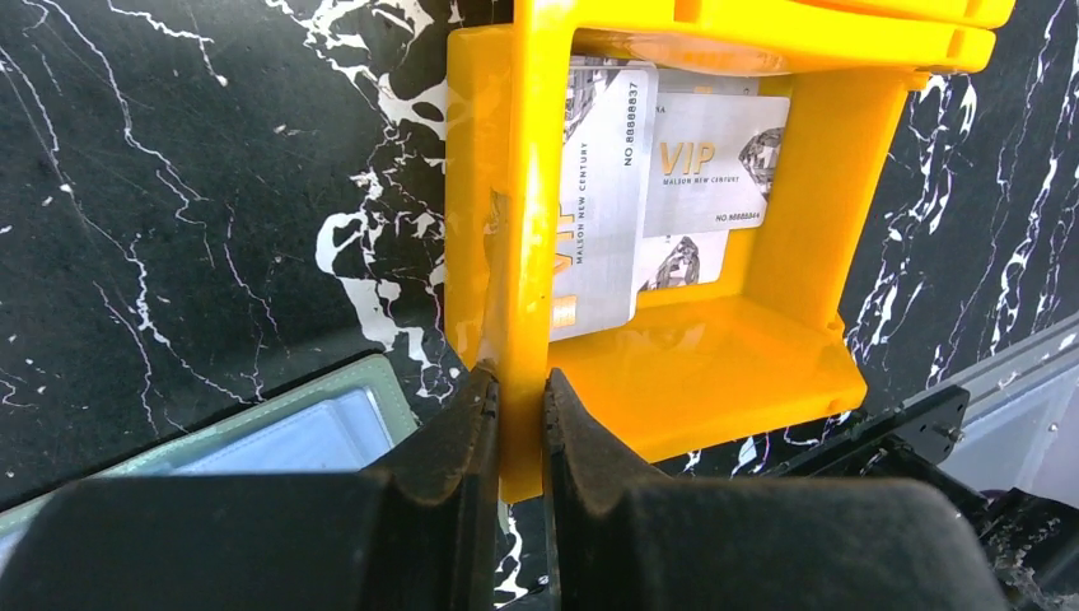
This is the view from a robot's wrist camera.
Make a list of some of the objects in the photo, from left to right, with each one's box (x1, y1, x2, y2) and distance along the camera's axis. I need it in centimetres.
- light blue tray: [0, 355, 417, 570], 19.0 cm
- silver VIP card: [550, 57, 658, 341], 16.7 cm
- silver VIP card: [634, 232, 729, 291], 23.5 cm
- silver VIP card: [644, 92, 789, 237], 21.9 cm
- silver VIP card: [658, 69, 760, 98], 19.7 cm

